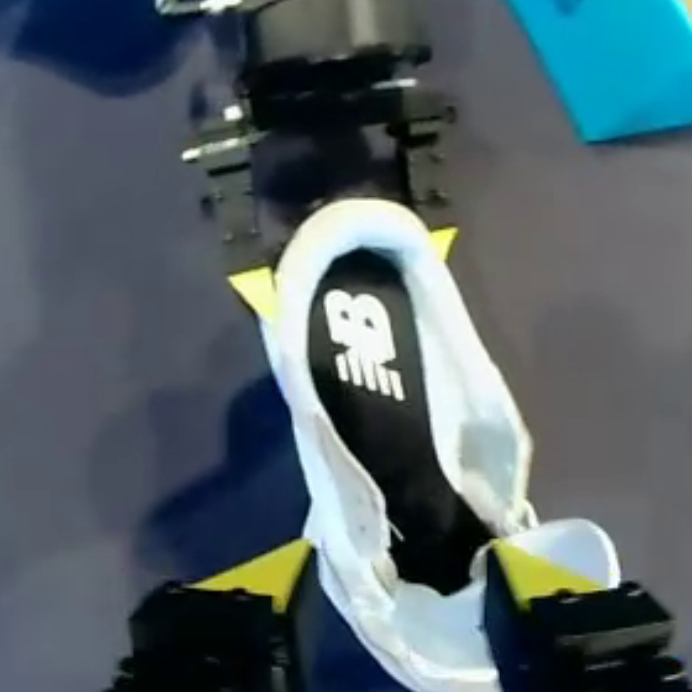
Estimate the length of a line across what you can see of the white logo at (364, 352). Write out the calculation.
Actual size ≈ 4.7 cm
Edge pixels: (354, 296), (371, 388)
Size in pixels = sqrt((371 - 354)^2 + (388 - 296)^2) = 94 px
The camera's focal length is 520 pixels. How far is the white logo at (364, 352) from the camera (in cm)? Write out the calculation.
Depth = focal length * actual size / size in pixels = 520 * 4.7 / 94 = 26.0 cm
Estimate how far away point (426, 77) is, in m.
0.32
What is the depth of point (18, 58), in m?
0.25
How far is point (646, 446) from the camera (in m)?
0.34
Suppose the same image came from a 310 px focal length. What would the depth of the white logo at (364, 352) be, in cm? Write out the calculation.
Depth = focal length * actual size / size in pixels = 310 * 4.7 / 94 = 15.5 cm
